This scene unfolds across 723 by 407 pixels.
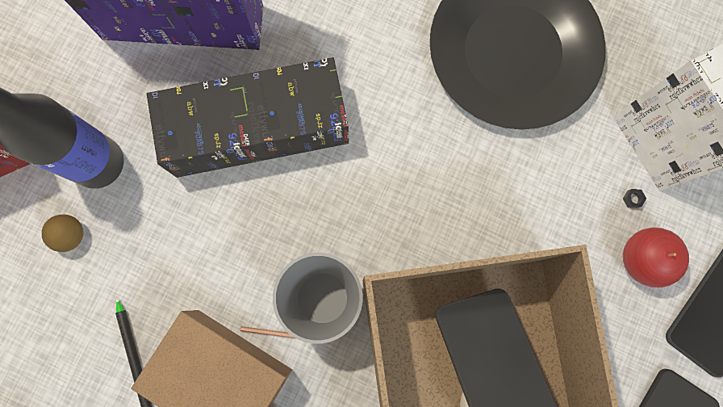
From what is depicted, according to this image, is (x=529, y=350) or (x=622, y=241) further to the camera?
(x=622, y=241)

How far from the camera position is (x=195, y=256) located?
2.142 feet

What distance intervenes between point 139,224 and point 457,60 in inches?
15.65

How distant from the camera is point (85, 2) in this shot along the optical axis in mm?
601

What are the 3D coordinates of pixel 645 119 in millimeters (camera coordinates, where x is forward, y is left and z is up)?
(630, -296, 87)

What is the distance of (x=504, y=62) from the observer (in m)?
0.69

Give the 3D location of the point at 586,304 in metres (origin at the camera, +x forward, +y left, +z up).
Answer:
(0.545, -0.203, -0.091)

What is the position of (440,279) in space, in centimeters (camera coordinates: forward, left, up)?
(64.9, -8.5, -8.2)

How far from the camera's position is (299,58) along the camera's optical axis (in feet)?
2.27

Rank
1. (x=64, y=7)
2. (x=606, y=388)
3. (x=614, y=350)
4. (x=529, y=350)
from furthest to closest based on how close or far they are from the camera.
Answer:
(x=64, y=7), (x=614, y=350), (x=529, y=350), (x=606, y=388)

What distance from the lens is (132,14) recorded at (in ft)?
2.04

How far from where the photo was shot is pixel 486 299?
60.2 cm

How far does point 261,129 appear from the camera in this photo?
607 millimetres

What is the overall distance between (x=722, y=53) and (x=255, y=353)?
1.665 feet

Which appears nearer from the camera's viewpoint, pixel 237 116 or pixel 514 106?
pixel 237 116

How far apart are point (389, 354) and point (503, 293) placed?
13.6cm

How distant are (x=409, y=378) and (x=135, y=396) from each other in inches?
11.24

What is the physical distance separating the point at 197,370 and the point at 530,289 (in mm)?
351

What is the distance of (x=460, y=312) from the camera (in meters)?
0.60

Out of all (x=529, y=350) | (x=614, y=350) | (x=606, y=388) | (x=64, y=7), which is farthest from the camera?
(x=64, y=7)

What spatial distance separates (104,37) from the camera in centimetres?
68.4

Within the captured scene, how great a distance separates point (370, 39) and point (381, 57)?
25 mm
